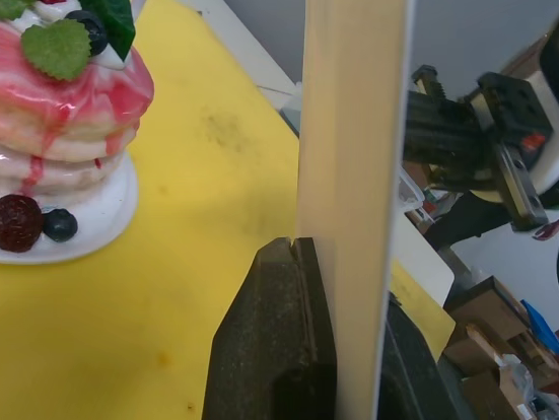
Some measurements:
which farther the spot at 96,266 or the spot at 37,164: The spot at 96,266
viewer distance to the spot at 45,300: 149 mm
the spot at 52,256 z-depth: 152 mm
